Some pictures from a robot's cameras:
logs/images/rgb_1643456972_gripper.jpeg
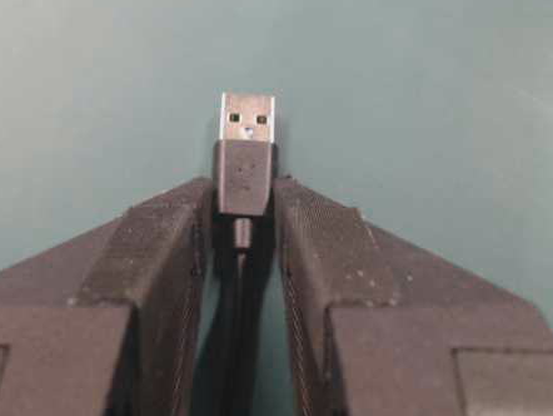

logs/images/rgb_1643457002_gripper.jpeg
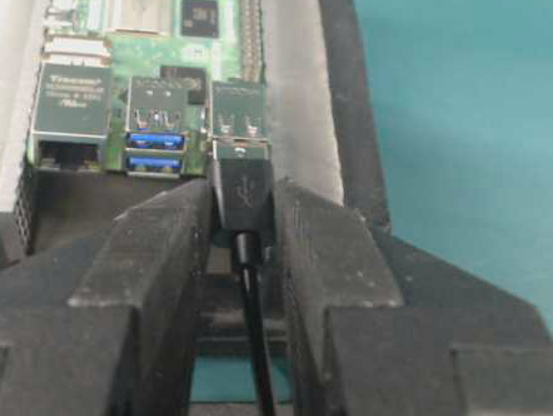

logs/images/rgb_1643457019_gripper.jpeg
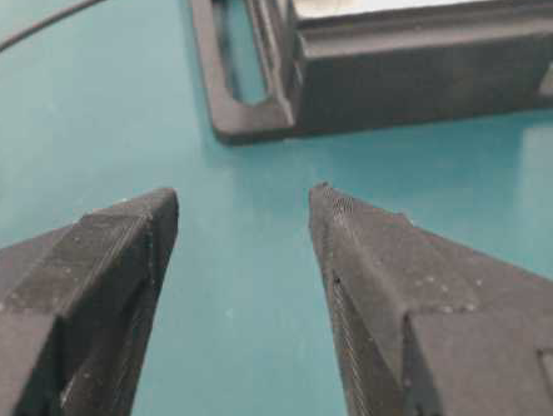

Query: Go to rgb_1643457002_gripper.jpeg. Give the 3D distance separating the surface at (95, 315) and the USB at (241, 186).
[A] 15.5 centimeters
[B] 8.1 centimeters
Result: B
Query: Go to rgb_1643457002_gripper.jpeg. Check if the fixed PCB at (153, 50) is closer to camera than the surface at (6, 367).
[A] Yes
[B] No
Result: B
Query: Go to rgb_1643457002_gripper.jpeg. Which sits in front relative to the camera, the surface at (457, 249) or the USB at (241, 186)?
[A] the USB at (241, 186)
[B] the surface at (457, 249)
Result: A
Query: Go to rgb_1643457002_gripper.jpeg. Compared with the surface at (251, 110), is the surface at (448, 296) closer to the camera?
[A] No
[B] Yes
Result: B
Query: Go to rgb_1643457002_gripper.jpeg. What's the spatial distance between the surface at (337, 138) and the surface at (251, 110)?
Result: 2.1 centimeters
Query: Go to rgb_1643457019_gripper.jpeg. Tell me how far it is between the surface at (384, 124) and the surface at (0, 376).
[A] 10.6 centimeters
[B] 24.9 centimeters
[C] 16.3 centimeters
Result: B
